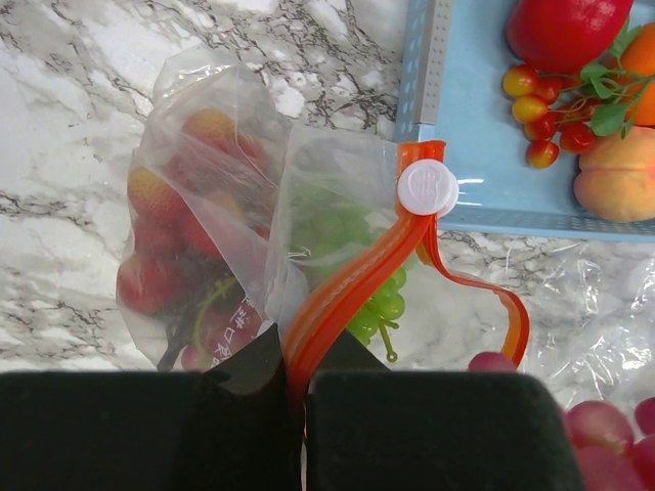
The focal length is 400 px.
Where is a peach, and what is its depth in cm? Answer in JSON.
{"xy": [615, 183], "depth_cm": 32.4}
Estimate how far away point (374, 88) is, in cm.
31.7
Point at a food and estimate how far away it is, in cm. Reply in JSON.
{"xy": [558, 36], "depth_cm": 28.1}
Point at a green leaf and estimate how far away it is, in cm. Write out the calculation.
Location: (608, 118)
Edges: (592, 120), (623, 120)
Apparent size = 623 − 592 = 31 px
True size ≈ 2.4 cm
Distance from the camera = focal length × true size ÷ apparent size = 400 × 2.4 ÷ 31 = 31.0 cm
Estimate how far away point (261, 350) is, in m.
0.09
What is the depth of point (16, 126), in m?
0.27
